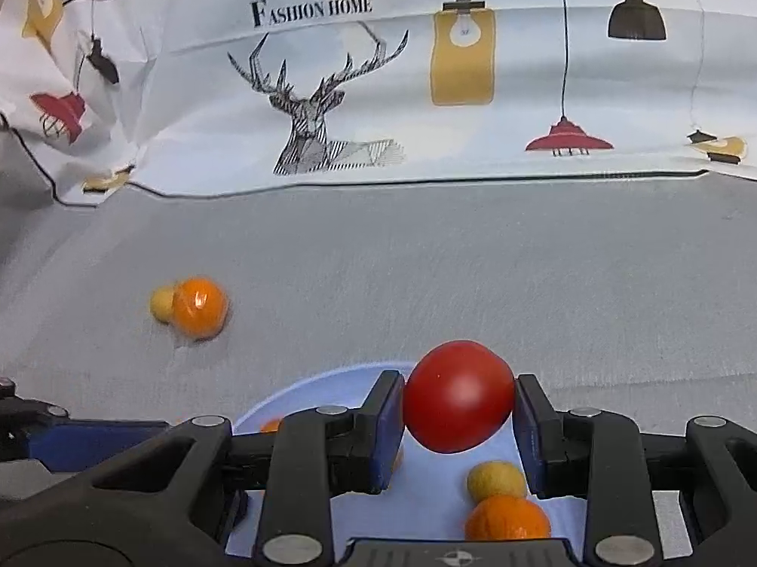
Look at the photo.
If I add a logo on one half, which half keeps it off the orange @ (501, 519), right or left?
Left
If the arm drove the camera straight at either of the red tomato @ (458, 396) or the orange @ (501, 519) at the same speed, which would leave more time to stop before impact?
The orange
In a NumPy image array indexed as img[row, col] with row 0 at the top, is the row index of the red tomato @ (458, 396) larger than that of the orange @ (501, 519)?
No
